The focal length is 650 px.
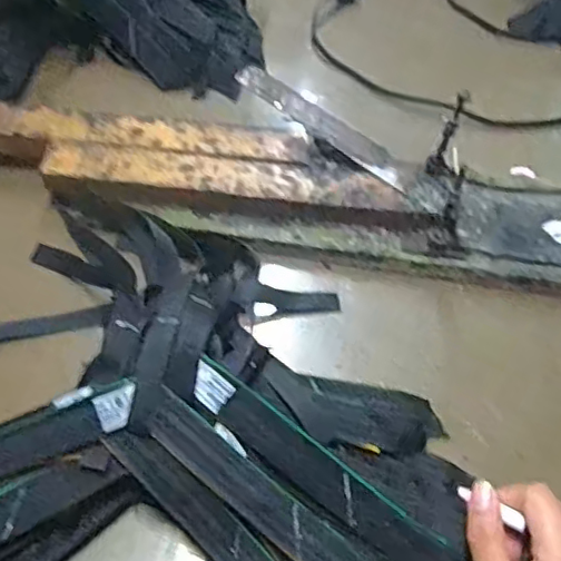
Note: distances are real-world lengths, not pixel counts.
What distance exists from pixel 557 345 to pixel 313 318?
179 millimetres

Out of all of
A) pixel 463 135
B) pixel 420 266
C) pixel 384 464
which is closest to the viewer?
pixel 384 464

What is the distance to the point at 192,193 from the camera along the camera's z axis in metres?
0.519

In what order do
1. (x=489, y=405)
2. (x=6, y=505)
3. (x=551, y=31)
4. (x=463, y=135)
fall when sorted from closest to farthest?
(x=6, y=505), (x=489, y=405), (x=463, y=135), (x=551, y=31)

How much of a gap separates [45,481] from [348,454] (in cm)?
18.6

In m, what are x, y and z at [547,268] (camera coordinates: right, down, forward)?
(0.203, -0.007, 0.517)

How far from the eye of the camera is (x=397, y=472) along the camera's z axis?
40.9 centimetres

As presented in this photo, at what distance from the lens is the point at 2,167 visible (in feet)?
2.008

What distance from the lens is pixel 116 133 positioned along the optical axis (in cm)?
54.2

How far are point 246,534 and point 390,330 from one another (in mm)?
197

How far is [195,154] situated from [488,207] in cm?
24.2

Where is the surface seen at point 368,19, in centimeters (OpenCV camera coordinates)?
(9.1, -27.4, 72.5)

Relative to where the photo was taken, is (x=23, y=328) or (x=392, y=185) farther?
(x=392, y=185)

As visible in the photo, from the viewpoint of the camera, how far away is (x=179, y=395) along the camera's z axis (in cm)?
37.9

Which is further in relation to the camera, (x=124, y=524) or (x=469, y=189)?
(x=469, y=189)

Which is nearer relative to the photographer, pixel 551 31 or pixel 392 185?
pixel 392 185

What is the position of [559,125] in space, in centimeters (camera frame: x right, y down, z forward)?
(25.9, -14.3, 64.5)

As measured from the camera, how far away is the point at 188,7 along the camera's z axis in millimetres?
651

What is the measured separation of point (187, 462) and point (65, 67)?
0.443 meters

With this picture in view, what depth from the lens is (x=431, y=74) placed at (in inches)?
26.76

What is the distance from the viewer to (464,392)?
1.534ft

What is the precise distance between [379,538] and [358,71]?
18.60 inches

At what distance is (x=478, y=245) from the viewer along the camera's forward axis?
20.72 inches
